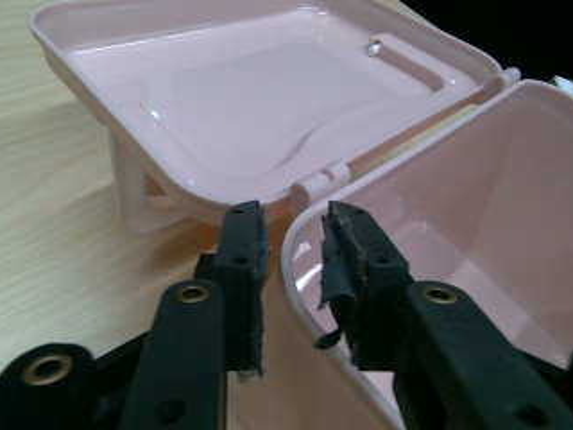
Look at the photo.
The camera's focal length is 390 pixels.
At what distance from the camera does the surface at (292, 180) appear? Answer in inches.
5.5 in.
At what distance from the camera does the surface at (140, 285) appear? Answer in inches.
8.5 in.
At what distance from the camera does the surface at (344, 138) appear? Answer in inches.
6.8 in.
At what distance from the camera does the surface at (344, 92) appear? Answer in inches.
8.9 in.
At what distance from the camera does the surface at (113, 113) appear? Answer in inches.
5.3 in.
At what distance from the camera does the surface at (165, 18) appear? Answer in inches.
8.5 in.
